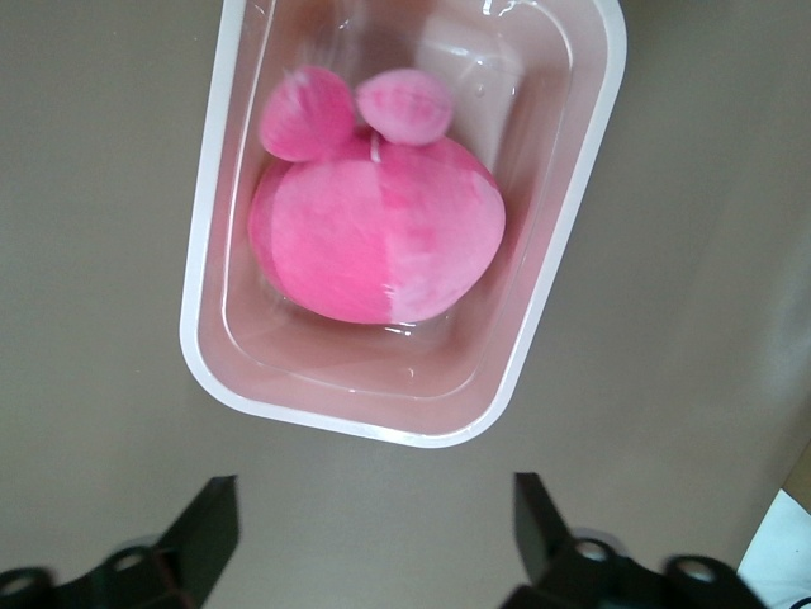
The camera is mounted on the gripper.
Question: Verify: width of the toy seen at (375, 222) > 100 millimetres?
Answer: yes

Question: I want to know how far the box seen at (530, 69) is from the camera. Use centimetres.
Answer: 39.9 centimetres

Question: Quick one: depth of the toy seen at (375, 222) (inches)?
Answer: 11.4 inches

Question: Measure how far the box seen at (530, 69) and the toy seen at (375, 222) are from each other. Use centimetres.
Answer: 21.7 centimetres

